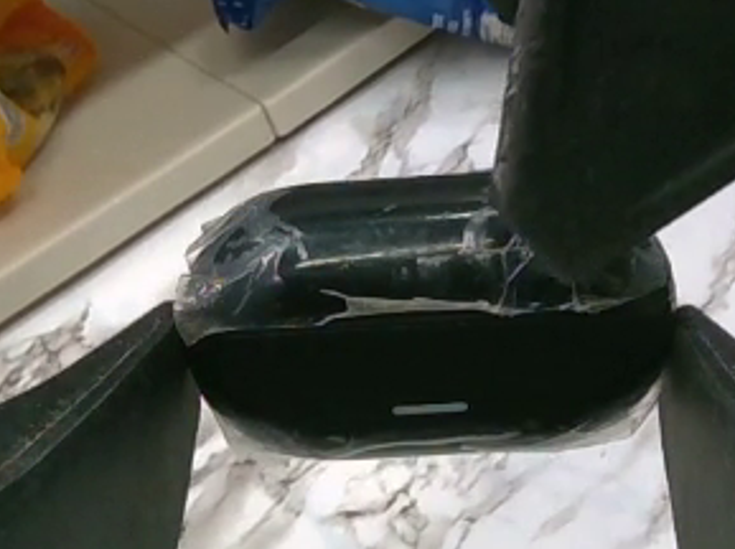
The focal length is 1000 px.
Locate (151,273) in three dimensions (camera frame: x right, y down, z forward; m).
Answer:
(-0.101, -0.001, 0.485)

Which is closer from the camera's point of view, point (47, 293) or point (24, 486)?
point (24, 486)

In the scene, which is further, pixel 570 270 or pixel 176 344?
pixel 176 344

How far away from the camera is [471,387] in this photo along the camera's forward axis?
0.424 feet

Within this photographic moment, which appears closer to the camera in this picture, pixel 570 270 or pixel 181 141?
pixel 570 270

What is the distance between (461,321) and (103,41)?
51.5 cm

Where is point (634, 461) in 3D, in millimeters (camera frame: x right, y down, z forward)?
(98, 68, 360)

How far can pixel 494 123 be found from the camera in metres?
0.507

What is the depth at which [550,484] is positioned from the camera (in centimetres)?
36.2

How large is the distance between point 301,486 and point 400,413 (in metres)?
0.263

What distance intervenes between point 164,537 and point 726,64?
0.090 metres

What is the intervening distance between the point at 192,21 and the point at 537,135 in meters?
0.519

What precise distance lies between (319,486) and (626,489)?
0.375ft

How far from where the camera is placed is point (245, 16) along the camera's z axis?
511 millimetres

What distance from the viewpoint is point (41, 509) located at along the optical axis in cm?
9.7

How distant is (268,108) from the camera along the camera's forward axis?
1.693 feet

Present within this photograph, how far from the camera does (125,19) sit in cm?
60.5

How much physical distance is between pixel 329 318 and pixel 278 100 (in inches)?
15.91

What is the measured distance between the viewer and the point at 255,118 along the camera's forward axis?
513 millimetres

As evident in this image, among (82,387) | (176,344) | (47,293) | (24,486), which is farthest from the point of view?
(47,293)

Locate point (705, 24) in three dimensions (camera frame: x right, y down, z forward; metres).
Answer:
(0.032, -0.024, 0.090)

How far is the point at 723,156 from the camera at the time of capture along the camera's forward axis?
98 millimetres

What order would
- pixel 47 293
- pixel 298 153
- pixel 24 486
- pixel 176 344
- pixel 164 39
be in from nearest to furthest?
1. pixel 24 486
2. pixel 176 344
3. pixel 47 293
4. pixel 298 153
5. pixel 164 39
